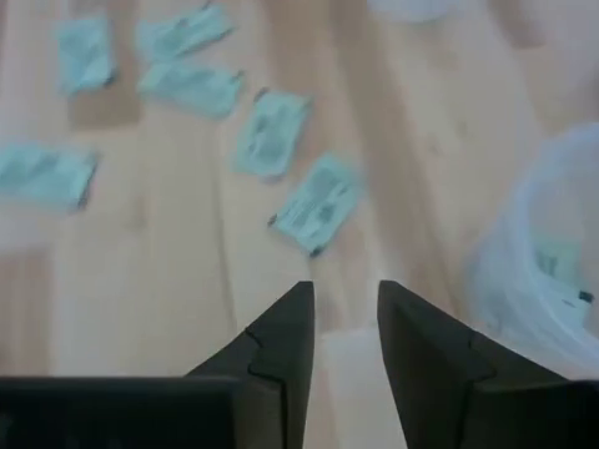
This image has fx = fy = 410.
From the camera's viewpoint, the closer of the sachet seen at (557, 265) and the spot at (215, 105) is the sachet seen at (557, 265).
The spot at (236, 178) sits 0.249 m from the camera.
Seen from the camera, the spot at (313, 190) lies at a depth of 0.248 m.
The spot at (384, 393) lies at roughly 0.207 m from the camera.
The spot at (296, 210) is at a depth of 0.242 m.
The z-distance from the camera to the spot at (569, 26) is 0.309 m.
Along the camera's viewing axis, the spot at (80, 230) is 0.234 m out.
